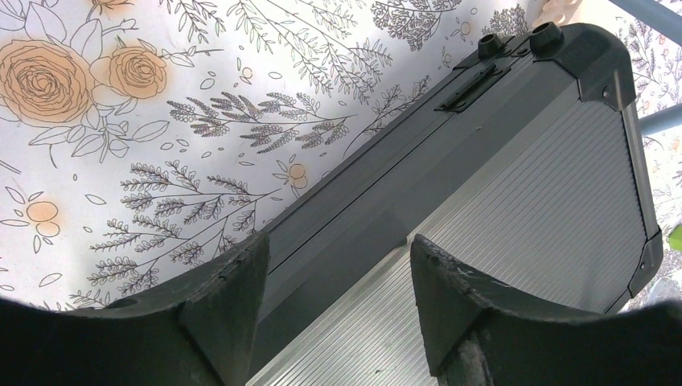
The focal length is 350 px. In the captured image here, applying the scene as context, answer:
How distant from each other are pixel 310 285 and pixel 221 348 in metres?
0.064

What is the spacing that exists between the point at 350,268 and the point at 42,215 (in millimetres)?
165

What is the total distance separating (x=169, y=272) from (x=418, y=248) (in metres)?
0.161

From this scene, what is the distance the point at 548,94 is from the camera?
0.562 ft

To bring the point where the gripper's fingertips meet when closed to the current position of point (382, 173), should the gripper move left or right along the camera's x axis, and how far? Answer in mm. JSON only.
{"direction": "right", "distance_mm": 24}

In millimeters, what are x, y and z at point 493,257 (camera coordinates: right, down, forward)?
(80, 33, 183)

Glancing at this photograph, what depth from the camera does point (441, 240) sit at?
0.165 m

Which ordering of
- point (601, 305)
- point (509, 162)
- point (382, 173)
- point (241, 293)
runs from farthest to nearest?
point (601, 305) > point (382, 173) > point (509, 162) > point (241, 293)

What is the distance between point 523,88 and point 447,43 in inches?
3.78

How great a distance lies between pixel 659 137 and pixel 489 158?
380 millimetres

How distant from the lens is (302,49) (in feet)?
0.692

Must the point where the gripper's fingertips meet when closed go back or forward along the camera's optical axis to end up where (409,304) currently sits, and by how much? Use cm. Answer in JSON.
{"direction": "forward", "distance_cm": 1.8}

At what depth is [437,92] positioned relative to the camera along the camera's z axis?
232 millimetres

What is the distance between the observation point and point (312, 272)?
6.14 inches

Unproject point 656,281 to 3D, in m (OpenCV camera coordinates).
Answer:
(0.446, 0.121, 0.486)

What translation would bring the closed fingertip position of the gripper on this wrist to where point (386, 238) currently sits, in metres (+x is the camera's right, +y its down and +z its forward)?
(0.022, 0.000, 0.006)

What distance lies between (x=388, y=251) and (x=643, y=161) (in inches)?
7.31

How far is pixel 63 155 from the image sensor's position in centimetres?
17.6

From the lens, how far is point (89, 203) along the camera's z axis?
186 millimetres

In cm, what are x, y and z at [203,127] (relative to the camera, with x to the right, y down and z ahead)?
(-8.1, -4.0, 20.0)

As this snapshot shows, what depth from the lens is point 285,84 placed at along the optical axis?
0.212 metres

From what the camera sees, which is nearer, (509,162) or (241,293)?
(241,293)

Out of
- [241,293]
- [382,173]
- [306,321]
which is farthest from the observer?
[382,173]

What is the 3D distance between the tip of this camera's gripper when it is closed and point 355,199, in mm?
41

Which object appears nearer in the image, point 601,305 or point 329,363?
point 329,363

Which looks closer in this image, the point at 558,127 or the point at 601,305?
the point at 558,127

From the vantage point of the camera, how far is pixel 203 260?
0.721 ft
